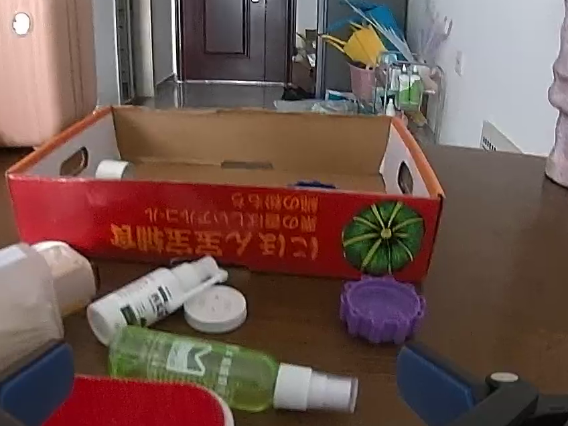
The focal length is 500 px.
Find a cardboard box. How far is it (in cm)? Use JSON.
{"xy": [181, 195], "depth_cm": 34.4}
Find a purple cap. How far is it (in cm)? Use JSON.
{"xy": [378, 307], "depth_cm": 29.7}
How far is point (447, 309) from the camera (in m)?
0.324
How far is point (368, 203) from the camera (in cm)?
32.8
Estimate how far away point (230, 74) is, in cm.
481.6
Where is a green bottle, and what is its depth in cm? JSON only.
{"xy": [248, 380], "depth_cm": 23.6}
